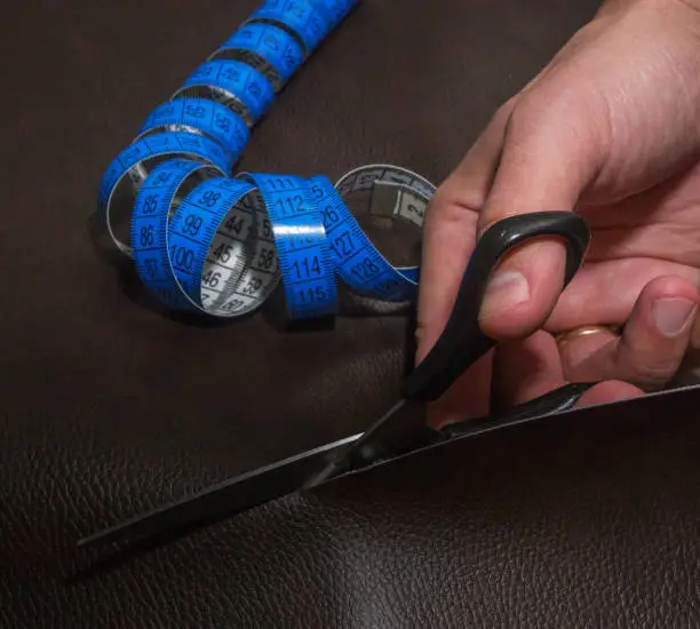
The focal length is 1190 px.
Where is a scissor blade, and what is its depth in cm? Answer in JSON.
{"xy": [227, 495], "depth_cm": 34.5}
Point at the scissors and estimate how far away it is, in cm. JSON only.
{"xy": [403, 413], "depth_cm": 35.9}
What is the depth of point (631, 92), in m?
0.391
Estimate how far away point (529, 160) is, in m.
0.348
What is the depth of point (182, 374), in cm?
39.0
